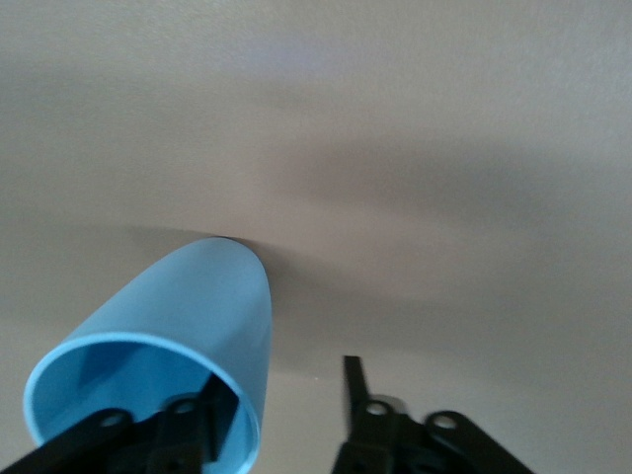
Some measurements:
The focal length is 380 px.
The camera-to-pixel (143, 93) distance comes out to 18 cm.
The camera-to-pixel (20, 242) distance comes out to 22 cm.
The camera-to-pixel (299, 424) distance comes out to 27 cm.
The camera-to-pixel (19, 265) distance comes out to 22 cm.
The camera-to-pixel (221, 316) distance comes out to 14 cm.
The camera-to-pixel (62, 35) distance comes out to 17 cm.
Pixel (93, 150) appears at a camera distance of 20 cm.
